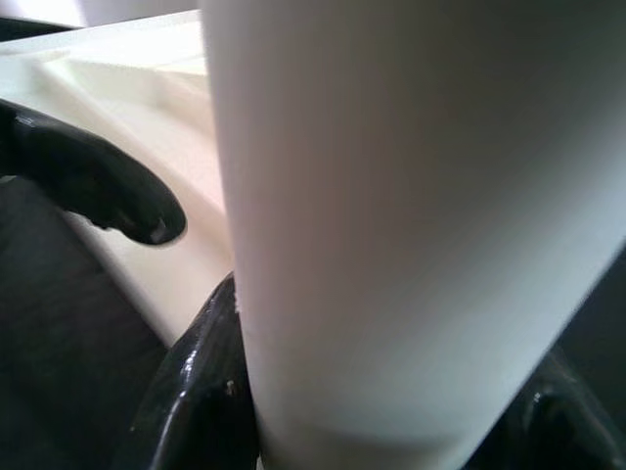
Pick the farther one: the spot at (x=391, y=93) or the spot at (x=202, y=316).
spot at (x=202, y=316)
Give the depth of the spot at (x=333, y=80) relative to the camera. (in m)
0.043
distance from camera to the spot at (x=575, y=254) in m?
0.051
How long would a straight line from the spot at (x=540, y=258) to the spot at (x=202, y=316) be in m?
0.053
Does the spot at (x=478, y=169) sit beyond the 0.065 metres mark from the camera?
no
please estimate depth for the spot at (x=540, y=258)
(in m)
0.050
